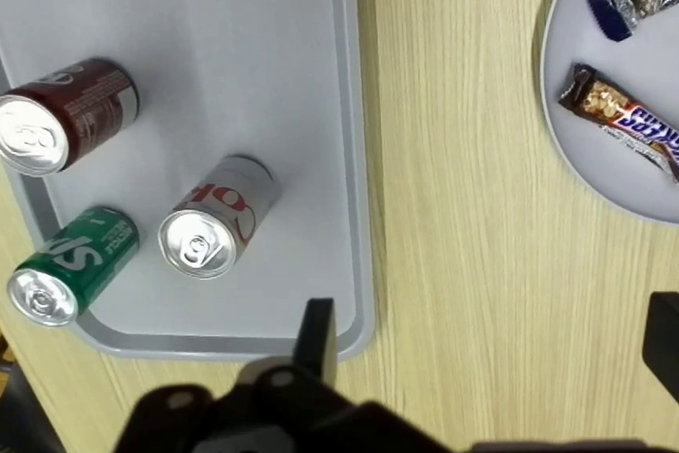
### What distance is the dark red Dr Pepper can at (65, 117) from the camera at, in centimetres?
36.8 centimetres

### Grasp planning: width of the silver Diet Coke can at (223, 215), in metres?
0.053 metres

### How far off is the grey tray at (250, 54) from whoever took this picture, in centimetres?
43.2 centimetres

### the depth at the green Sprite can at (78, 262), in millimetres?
441 millimetres

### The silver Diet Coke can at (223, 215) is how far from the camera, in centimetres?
39.1 centimetres

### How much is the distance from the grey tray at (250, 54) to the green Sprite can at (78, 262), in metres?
0.206 metres

